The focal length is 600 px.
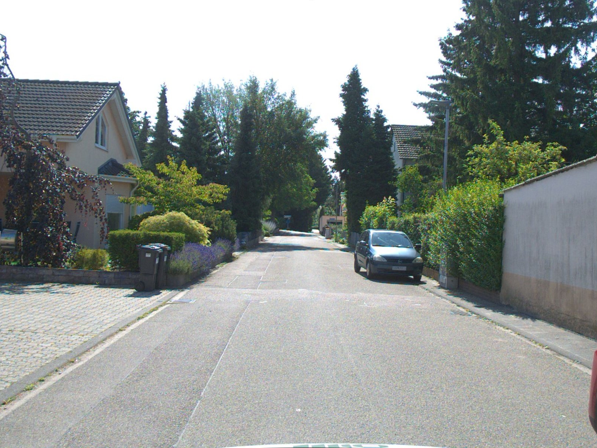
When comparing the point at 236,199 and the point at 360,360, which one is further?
the point at 236,199

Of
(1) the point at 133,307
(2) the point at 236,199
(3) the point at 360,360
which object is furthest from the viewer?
(2) the point at 236,199

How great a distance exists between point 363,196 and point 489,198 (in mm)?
30123

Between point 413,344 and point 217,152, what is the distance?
31.6 m

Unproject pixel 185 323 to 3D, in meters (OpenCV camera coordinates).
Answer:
(-1.68, 1.42, 9.04)

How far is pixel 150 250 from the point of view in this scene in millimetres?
12869

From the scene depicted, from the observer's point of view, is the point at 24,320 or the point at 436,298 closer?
the point at 24,320

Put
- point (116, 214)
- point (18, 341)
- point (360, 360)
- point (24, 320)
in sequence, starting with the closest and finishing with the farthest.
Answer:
point (360, 360) → point (18, 341) → point (24, 320) → point (116, 214)

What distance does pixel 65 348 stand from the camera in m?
7.16

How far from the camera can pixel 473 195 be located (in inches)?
554

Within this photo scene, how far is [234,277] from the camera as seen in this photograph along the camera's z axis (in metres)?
16.6

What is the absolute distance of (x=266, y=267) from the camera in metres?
20.3

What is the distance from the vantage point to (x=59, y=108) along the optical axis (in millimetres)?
22183

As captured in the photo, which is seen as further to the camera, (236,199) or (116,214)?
(236,199)

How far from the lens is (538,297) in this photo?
10.8 metres

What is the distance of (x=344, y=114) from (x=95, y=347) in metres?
39.5

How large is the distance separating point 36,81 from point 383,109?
2695 cm

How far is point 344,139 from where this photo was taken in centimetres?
4449

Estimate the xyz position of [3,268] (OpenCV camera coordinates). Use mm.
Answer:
(-6730, 980, 13889)

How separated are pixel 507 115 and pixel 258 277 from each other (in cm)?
1985

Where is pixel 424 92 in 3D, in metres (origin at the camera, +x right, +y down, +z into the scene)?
(8.87, -8.87, 42.36)

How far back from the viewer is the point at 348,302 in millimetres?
11890

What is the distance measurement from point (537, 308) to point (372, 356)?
16.9 feet
